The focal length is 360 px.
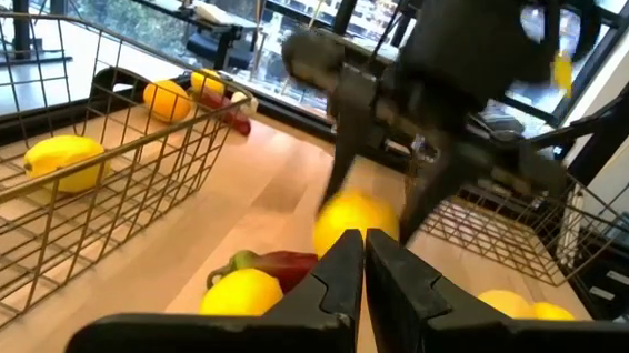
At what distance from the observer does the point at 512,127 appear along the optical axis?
108.1 centimetres

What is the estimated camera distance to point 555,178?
197 mm

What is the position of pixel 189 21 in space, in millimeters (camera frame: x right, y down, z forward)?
(-672, -833, 1961)

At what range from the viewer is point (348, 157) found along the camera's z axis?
0.709ft

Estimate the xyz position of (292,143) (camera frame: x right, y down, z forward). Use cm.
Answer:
(-3.7, -5.7, 63.1)

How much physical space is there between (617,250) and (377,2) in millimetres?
2476

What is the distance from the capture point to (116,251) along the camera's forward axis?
0.297 metres

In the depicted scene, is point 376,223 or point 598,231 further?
point 598,231

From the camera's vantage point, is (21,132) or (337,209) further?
(21,132)

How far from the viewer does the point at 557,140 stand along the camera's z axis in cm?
62.3

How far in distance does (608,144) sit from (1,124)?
0.831 meters

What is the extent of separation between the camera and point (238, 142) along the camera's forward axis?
55.9cm

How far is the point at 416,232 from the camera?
217 millimetres

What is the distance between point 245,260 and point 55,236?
0.498 ft

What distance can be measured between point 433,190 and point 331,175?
6.1cm

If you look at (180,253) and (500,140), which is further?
(180,253)

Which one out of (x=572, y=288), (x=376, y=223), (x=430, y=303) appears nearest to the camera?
(x=430, y=303)

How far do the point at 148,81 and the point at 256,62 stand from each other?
283.2cm

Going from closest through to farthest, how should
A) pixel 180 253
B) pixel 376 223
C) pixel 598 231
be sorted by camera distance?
pixel 376 223, pixel 180 253, pixel 598 231

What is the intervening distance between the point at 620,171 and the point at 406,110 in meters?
3.213

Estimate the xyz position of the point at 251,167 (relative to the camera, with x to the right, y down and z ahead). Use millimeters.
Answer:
(-87, -13, 505)

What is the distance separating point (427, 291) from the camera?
67mm

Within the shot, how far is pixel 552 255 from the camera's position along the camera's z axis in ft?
1.947
